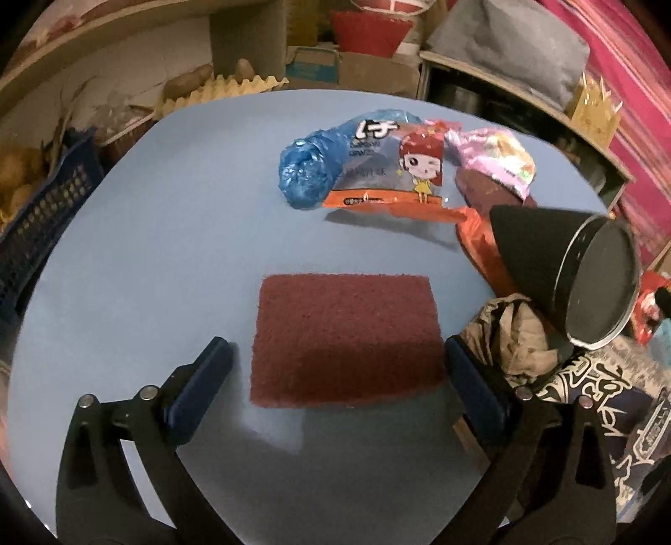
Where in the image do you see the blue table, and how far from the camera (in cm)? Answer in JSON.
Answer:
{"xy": [147, 252], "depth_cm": 14.2}

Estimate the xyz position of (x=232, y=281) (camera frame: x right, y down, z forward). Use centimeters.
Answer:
(-5.6, 0.8, 13.4)

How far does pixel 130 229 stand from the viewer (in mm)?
154

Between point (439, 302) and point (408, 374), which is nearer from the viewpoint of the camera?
point (408, 374)

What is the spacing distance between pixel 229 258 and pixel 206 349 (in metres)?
0.063

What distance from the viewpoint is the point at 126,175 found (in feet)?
0.653

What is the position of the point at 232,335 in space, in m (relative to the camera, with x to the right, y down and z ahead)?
(-0.050, 0.033, 0.116)

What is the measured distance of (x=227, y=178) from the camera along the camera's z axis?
0.610 feet

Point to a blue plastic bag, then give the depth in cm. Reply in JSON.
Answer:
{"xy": [304, 168], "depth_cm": 15.7}

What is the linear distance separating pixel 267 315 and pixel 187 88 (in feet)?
2.214

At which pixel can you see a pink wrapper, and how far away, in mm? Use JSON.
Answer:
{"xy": [499, 155], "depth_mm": 187}

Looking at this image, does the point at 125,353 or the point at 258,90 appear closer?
the point at 125,353

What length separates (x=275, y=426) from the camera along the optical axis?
3.69 inches

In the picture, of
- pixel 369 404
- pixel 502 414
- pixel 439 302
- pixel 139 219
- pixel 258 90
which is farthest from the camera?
pixel 258 90

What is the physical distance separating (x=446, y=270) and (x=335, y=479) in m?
0.127

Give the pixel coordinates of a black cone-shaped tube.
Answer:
(566,268)

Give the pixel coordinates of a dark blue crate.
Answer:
(46, 210)

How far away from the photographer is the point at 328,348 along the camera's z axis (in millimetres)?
109

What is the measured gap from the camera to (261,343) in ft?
0.355

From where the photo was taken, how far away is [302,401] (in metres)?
0.097

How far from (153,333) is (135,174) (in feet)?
0.639

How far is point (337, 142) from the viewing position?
6.54 inches
